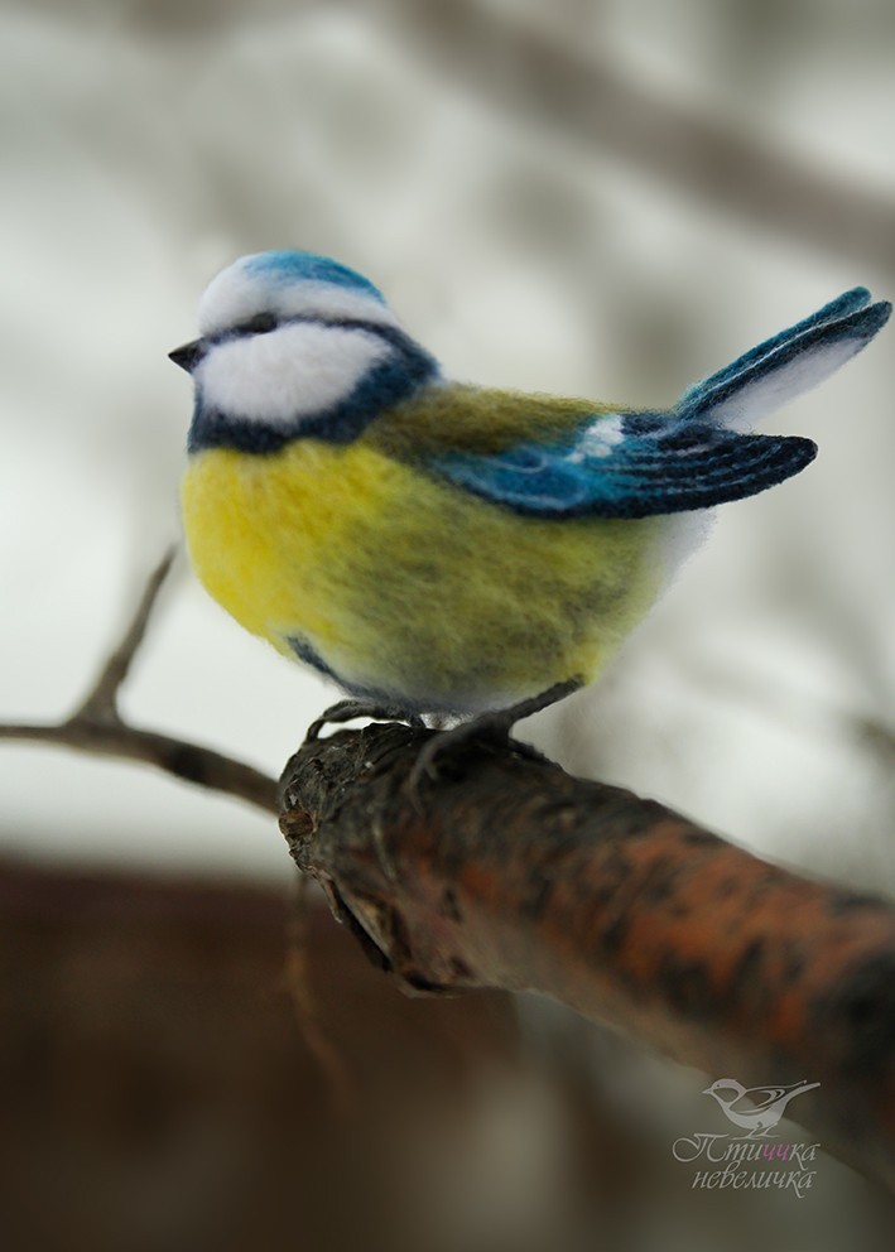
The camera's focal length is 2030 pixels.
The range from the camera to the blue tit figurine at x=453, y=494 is 29.1 centimeters.
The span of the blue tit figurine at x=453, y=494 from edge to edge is 6.1 centimeters.
